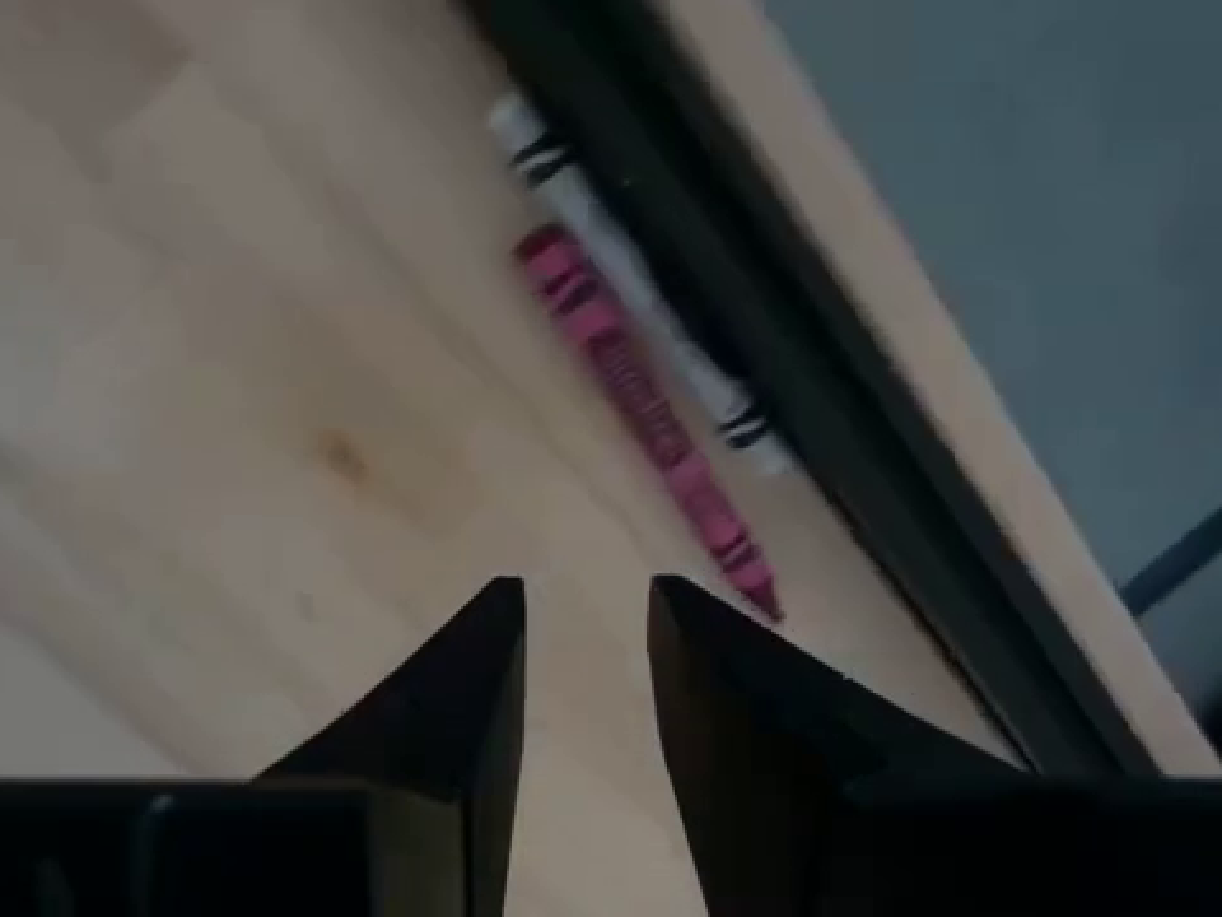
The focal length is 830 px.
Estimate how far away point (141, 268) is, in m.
0.136
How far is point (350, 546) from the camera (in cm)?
15.4
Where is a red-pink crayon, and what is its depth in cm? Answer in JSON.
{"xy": [589, 314], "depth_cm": 14.4}
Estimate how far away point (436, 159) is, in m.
0.139
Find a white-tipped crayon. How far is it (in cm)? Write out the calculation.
Location: (543, 161)
Endpoints: (497, 102), (780, 469)
Size in the image = √((780 - 497)² + (469 - 102)²) = 463 px
Actual size ≈ 8.3 cm
Depth = focal length · actual size / size in the image = 830 · 8.3 / 463 = 14.9 cm
